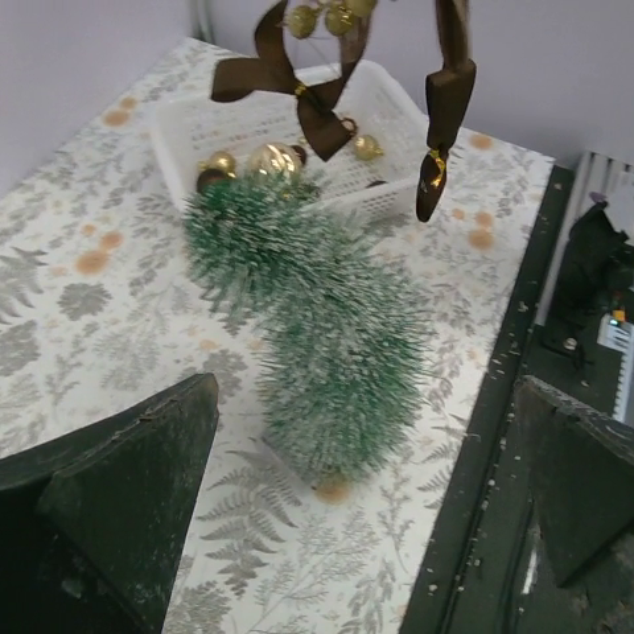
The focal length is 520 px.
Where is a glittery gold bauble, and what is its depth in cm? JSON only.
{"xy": [275, 157], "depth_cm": 70.2}
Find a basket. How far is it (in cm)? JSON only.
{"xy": [196, 126], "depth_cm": 72.7}
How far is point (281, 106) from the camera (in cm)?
76.1
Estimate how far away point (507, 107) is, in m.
0.861
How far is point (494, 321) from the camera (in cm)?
67.5
